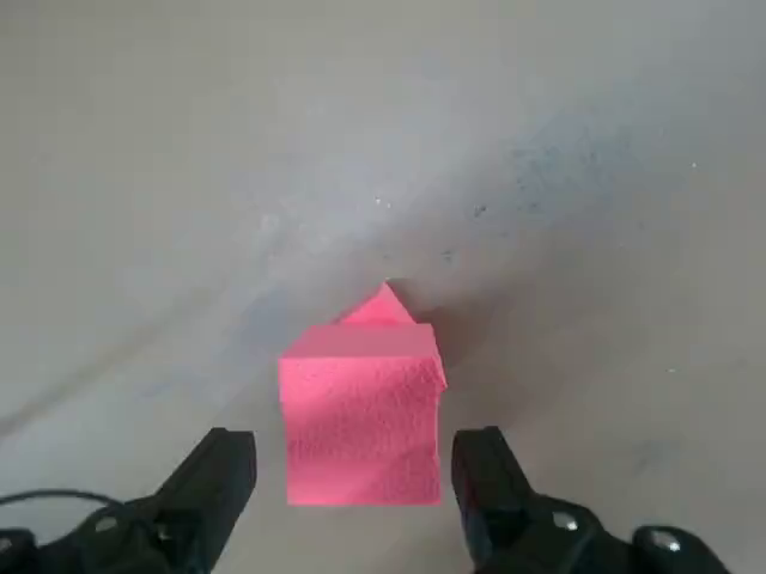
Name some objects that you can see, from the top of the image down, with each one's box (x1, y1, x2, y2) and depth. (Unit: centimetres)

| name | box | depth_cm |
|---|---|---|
| pink foam block | [340, 283, 415, 325] | 28.6 |
| pink foam block | [279, 311, 445, 506] | 17.3 |

